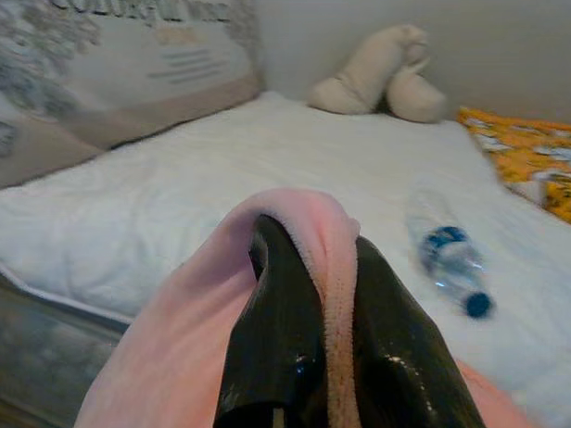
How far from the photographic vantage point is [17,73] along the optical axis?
0.584m

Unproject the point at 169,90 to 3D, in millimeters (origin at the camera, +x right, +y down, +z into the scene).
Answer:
(-278, -296, 898)

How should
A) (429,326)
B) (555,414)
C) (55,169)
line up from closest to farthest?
(429,326)
(555,414)
(55,169)

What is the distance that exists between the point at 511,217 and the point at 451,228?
217 mm

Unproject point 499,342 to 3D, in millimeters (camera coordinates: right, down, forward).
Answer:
(215, 129, 377)

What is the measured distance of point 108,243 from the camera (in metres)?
0.477

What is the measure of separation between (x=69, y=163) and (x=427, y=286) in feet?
1.996

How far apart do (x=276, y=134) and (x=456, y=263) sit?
1.941ft

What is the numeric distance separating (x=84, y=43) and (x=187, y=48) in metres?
0.319

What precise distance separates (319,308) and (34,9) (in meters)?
0.774

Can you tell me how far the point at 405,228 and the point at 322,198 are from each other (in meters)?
0.487

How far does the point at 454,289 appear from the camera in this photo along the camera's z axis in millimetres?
430

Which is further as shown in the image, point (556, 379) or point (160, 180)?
point (160, 180)

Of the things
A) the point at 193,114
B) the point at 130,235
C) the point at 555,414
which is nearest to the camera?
the point at 555,414

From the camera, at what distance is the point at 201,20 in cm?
103.7

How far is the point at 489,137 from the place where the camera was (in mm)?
1043

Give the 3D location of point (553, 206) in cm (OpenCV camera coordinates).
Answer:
(47.0, -1.4, 65.2)

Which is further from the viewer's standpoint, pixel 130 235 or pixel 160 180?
pixel 160 180

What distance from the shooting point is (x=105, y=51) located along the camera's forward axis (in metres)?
0.734

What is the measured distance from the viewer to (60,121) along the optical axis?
644 mm

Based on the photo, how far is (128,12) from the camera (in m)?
0.795

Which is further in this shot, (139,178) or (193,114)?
(193,114)

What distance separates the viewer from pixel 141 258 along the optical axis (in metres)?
0.456
